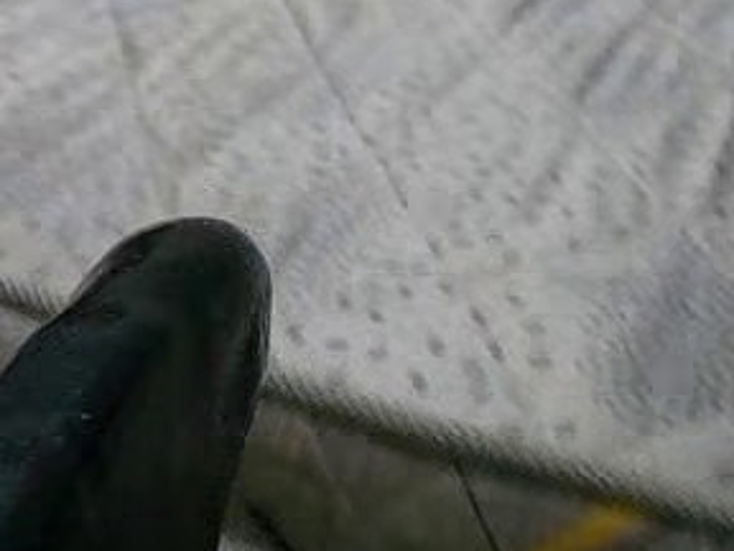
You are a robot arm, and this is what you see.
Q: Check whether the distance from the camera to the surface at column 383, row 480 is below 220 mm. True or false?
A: False.
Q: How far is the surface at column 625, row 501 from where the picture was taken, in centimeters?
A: 31.4 cm.
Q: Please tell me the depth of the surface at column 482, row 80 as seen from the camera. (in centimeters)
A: 53.4 cm.
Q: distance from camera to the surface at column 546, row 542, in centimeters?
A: 32.3 cm.
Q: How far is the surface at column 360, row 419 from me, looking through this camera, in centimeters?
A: 35.3 cm.
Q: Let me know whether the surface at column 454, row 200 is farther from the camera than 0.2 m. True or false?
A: True.
